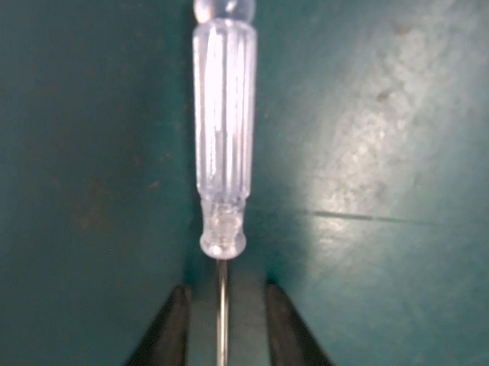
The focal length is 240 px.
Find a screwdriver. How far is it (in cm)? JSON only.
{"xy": [226, 114], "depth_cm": 7.0}
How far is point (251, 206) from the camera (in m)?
0.087
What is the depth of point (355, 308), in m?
0.093
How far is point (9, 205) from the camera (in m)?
0.096
